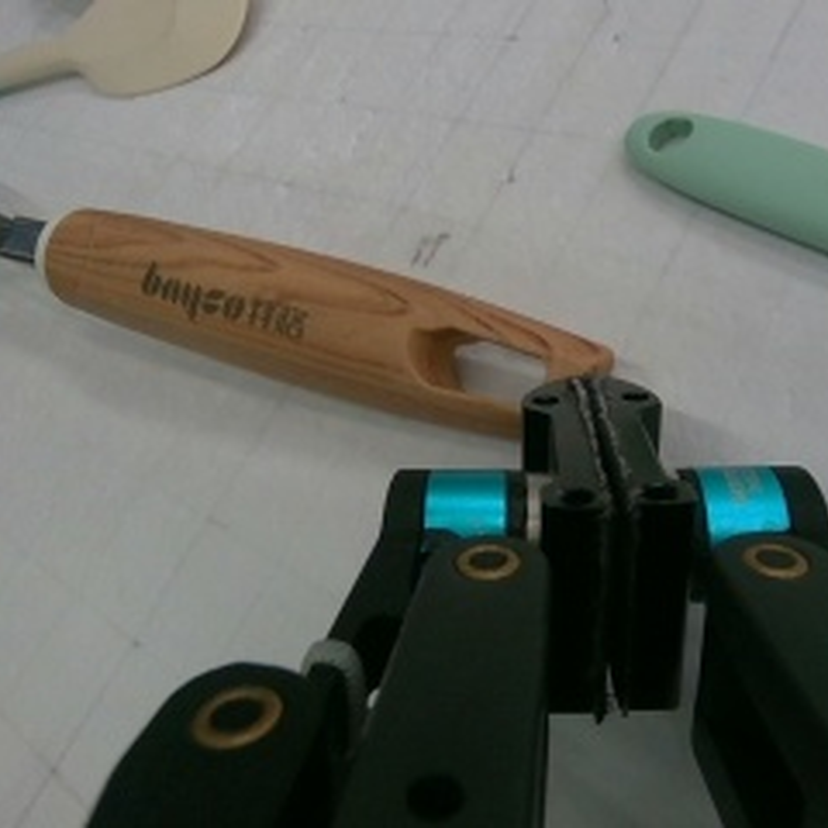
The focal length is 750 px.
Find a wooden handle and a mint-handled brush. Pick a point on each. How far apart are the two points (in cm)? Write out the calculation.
Wooden handle: at (336, 326), depth ~ 12.3 cm
Mint-handled brush: at (795, 188), depth ~ 11.3 cm
Gap in the image plane ~ 7.4 cm
Depth gap = 12.3 - 11.3 = 1.0 cm
Straight-line distance = sqrt(gap in the image plane**2 + depth gap**2) = sqrt(7.4**2 + 1.0**2) = 7.5 cm
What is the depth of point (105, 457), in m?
0.154
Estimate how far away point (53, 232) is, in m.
0.152
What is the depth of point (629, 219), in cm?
13.0
